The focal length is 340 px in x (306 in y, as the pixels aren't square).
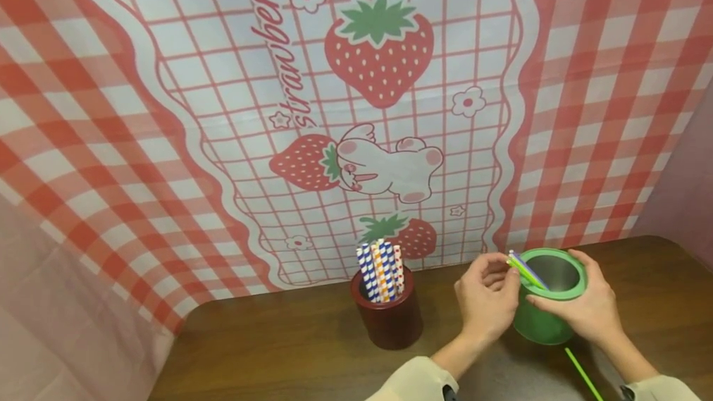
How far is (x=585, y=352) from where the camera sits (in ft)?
1.635

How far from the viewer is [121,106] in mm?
457

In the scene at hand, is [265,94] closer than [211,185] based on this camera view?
Yes

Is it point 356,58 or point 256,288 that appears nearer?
point 356,58

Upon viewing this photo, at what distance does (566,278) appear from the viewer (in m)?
0.494

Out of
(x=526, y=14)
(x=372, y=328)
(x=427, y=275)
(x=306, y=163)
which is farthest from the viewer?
(x=427, y=275)

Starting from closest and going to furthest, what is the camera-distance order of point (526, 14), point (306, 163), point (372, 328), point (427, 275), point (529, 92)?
point (526, 14) → point (529, 92) → point (306, 163) → point (372, 328) → point (427, 275)

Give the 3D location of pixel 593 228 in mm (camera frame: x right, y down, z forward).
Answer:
(467, 61, 640)

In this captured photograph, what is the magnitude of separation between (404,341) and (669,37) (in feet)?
2.005

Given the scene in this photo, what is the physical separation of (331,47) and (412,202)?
290 mm

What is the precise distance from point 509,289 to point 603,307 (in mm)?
136

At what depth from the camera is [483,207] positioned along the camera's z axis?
57.9 cm

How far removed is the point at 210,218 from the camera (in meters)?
0.586

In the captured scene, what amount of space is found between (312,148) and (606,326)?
0.467m

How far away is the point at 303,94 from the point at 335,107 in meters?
0.043

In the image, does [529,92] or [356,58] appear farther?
[529,92]

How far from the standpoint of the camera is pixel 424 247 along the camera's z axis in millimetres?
660

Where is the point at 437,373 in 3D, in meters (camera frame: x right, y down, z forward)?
(0.086, 0.202, 0.358)

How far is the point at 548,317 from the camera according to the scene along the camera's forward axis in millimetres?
510

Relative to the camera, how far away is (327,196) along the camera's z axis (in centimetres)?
55.7

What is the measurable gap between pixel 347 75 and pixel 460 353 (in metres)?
0.382

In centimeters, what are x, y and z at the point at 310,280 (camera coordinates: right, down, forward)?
(-9.5, 18.3, 72.3)

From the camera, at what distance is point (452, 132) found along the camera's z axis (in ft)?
1.545
